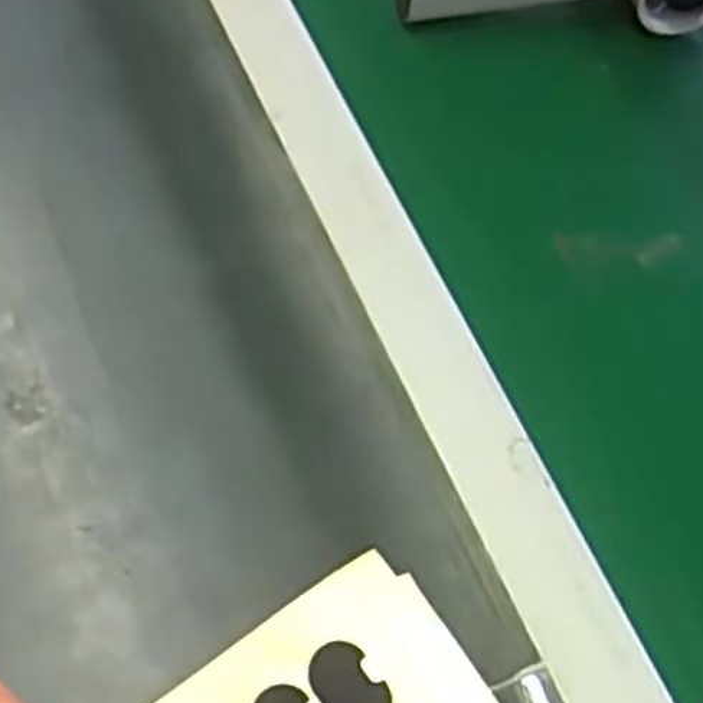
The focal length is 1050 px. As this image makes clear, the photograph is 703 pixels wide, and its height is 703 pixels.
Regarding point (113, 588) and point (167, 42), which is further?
point (167, 42)

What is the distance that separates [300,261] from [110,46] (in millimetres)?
134

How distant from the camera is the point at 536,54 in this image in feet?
1.576

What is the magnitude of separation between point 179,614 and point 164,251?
140 millimetres

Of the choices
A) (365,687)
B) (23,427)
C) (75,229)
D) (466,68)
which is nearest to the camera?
(365,687)

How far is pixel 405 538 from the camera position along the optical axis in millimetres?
358

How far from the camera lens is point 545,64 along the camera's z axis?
0.480 metres

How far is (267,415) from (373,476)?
44mm

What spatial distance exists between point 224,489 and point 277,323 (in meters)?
0.066

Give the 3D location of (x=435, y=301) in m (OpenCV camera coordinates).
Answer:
(0.031, -0.019, 0.396)

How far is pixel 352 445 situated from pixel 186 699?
10.2 cm

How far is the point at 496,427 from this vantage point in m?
0.379

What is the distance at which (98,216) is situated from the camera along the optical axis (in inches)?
16.14

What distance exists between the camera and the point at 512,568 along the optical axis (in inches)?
14.02

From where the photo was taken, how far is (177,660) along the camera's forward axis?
0.335 meters

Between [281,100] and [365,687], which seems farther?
[281,100]

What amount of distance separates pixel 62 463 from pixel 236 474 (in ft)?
0.200

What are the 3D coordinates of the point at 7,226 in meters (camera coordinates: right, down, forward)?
(-0.135, -0.049, 0.405)

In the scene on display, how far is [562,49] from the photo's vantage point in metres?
0.483

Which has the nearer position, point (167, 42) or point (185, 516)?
point (185, 516)

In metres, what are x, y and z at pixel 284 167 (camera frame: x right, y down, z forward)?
(-0.027, -0.074, 0.420)

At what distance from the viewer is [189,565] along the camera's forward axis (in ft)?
1.154

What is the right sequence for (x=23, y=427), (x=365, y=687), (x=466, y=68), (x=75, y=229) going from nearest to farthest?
(x=365, y=687) < (x=23, y=427) < (x=75, y=229) < (x=466, y=68)
